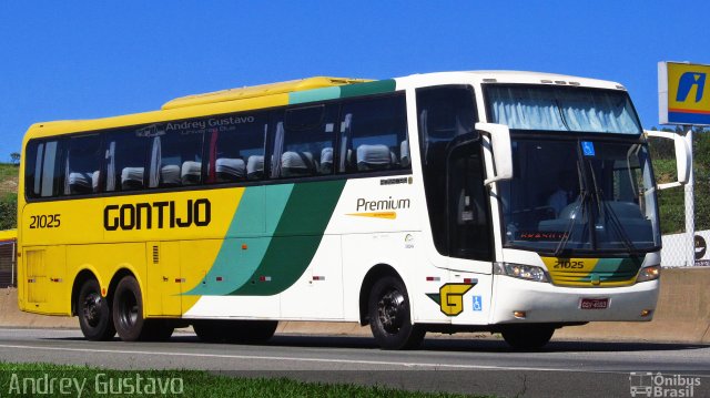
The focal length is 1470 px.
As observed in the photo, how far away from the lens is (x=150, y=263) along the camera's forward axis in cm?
2411

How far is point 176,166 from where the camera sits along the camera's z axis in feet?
76.6

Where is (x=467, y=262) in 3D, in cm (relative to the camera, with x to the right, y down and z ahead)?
(141, 79, 1845)

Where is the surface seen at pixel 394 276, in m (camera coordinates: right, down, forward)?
(0.53, 1.04, 19.66)

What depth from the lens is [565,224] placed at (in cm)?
1827

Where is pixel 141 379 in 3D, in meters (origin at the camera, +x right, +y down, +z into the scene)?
(-1.93, 1.63, 13.25)

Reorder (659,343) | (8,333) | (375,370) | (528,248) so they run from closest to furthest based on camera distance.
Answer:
(375,370), (528,248), (659,343), (8,333)

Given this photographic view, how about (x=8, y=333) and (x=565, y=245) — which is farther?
(x=8, y=333)

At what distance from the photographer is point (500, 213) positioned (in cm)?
1814

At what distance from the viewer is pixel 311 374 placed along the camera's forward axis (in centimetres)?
1439

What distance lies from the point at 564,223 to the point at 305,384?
21.7 feet

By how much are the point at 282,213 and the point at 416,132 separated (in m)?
3.24

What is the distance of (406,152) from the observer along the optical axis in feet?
63.2

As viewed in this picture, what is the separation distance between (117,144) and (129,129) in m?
0.36

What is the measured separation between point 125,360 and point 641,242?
6.65 m

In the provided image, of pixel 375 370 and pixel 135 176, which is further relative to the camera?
pixel 135 176

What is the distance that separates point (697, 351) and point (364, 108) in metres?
5.53

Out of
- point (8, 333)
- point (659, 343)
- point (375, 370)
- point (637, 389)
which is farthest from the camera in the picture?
point (8, 333)

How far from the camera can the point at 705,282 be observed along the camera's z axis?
21.2 m

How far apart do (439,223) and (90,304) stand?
28.4ft

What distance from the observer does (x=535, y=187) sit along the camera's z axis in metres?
18.3

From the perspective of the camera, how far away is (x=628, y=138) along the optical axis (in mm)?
19266

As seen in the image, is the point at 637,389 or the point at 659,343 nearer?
the point at 637,389
